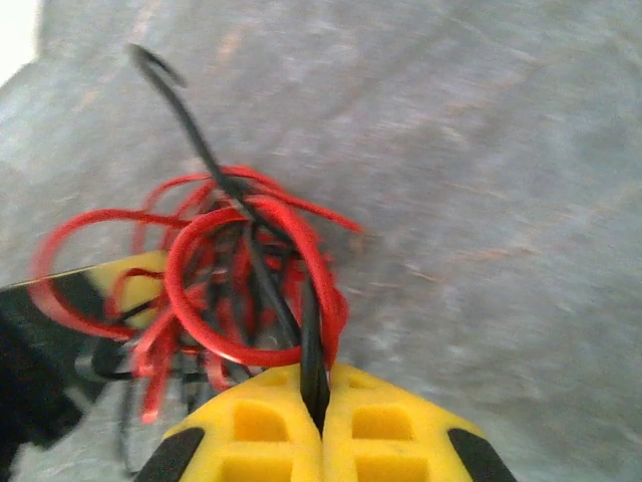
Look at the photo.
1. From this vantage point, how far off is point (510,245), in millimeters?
123 mm, roughly.
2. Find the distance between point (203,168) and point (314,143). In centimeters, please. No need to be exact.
Estimated: 8 cm.
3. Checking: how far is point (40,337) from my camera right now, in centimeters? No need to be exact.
It's roughly 15 cm from the lens.
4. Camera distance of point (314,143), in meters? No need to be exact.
I'd estimate 0.17 m.
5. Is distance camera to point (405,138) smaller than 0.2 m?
Yes
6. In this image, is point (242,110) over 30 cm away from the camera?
No
